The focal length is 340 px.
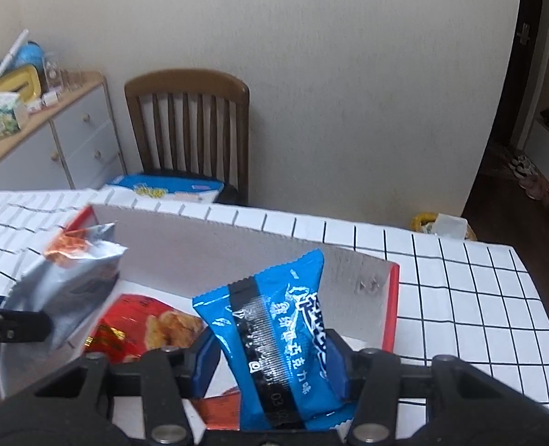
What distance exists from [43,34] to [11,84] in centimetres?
30.1

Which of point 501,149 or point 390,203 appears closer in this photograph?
point 390,203

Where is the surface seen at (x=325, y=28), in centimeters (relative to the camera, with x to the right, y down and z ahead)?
(14.1, -54.8, 84.6)

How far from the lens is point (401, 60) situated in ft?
2.854

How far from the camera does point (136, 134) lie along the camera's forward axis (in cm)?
109.3

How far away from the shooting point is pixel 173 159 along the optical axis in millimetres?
1140

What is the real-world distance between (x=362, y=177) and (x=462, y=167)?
0.363 m

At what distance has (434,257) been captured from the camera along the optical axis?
0.388m

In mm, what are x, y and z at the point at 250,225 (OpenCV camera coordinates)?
(-29, 2, 427)

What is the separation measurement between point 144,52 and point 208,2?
0.262 metres

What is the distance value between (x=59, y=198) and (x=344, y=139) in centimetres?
84.6

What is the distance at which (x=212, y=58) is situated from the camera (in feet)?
3.075

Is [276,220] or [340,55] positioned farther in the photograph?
[340,55]

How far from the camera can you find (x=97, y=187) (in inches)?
40.41

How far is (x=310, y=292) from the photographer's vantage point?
0.445ft

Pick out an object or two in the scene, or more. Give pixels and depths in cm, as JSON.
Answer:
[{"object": "blue plastic snack packet", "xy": [275, 310], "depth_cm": 13.1}, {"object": "red packet", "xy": [132, 324], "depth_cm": 25.3}]

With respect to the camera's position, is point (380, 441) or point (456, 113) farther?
point (456, 113)

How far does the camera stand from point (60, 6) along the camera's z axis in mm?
802
